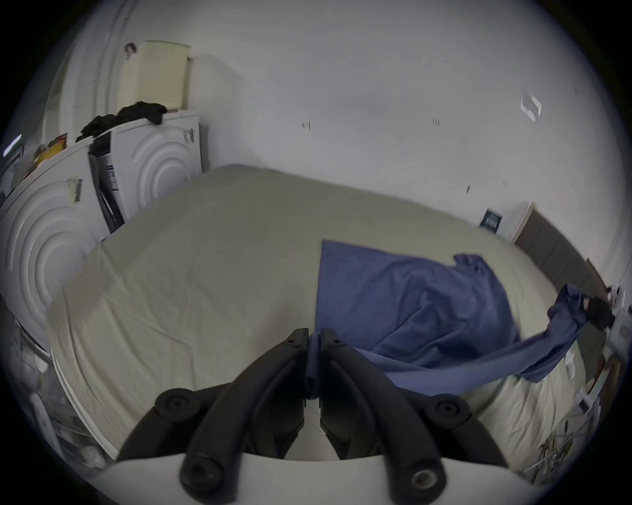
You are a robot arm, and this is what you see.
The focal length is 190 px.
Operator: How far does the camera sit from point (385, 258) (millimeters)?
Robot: 430mm
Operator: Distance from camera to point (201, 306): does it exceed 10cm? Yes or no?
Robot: yes
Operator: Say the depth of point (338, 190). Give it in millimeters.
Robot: 784mm
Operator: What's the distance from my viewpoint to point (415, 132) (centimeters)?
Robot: 72.1cm
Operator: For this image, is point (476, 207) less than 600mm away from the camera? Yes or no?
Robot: no
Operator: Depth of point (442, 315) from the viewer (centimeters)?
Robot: 30.7cm
